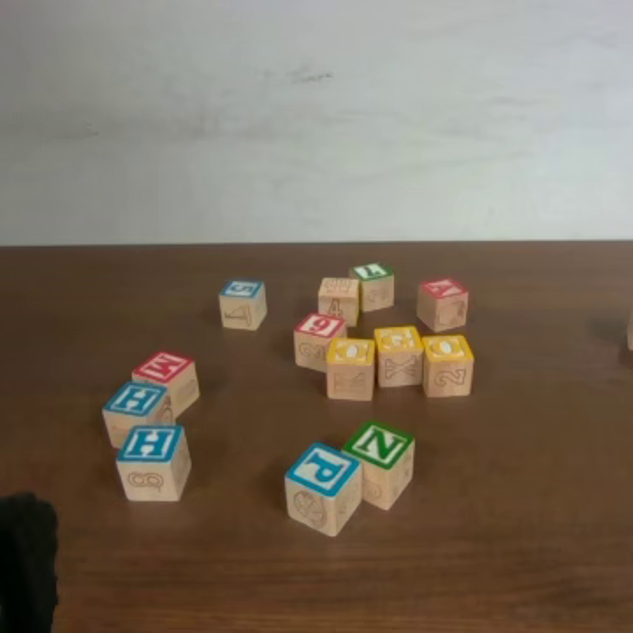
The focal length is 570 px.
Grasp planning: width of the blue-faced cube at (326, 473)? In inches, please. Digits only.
1.6
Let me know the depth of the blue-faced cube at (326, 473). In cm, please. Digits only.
29.2
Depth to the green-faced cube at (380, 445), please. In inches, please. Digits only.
12.2
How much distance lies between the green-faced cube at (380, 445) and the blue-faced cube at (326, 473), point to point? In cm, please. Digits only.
3.5
